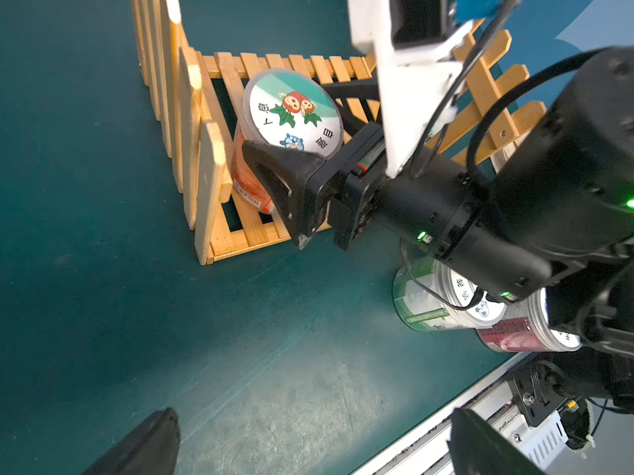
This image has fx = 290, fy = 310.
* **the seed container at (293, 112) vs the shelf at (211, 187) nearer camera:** The shelf
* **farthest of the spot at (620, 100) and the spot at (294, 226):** The spot at (294, 226)
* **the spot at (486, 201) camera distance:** 169 millimetres
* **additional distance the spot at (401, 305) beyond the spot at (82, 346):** 112 millimetres
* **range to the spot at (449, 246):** 174 millimetres
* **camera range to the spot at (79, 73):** 271 millimetres
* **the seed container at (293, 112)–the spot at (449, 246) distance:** 139 millimetres
